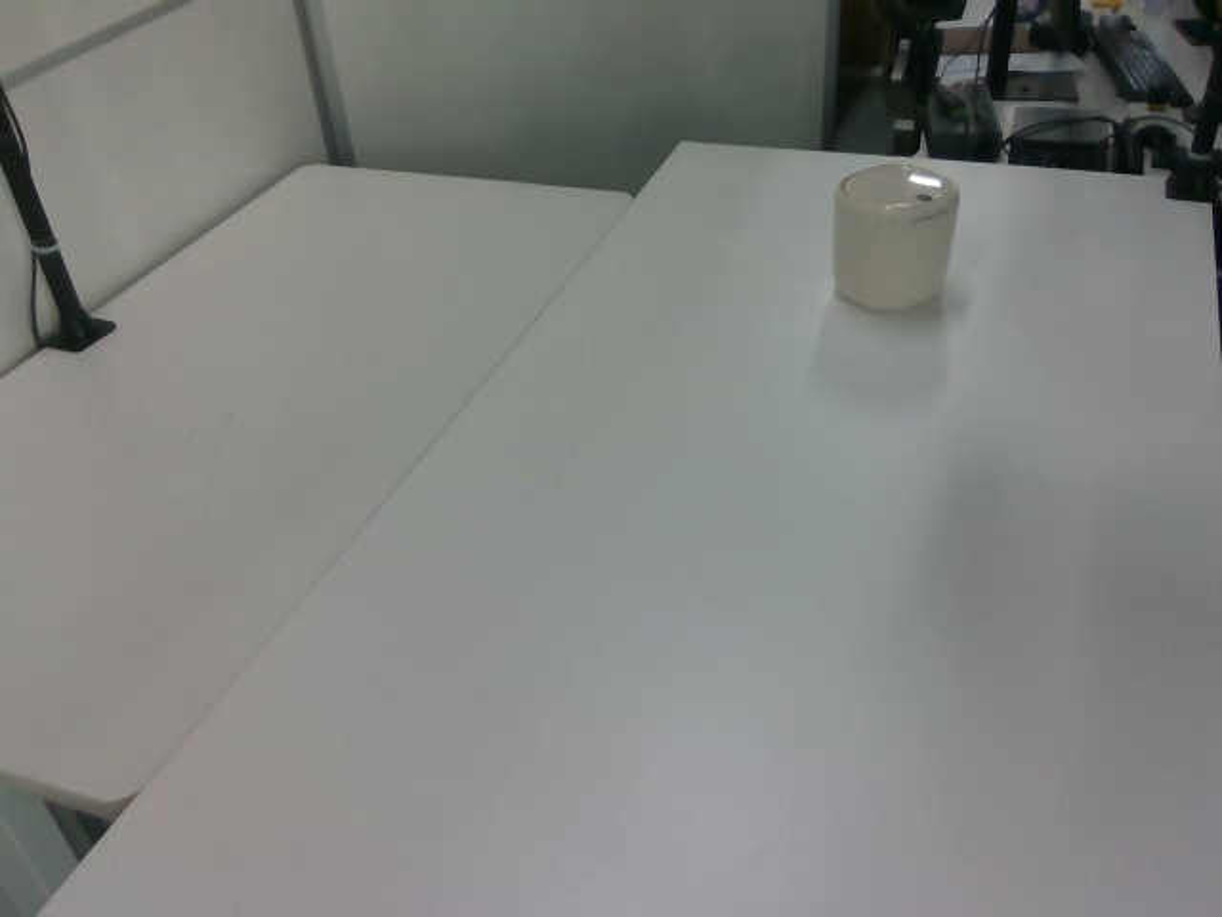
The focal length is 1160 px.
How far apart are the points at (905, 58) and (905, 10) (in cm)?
3.7
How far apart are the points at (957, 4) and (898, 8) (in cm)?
4.8
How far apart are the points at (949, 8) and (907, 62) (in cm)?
5.1
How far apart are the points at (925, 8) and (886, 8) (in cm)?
3.2
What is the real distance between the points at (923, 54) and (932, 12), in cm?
3.9
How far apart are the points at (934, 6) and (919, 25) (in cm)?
1.8
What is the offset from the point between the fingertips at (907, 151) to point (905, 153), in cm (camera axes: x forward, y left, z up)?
-0.6, 0.3, -0.3
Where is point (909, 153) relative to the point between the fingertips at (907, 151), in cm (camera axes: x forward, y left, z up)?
-0.7, 0.0, -0.4
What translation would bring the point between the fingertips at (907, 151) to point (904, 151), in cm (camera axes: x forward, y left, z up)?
-1.1, 0.6, -0.3
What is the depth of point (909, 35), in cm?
95.8
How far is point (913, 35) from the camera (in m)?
0.956
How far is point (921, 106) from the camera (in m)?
1.011
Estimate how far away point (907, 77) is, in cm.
95.6
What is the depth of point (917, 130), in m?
1.034
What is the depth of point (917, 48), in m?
0.959
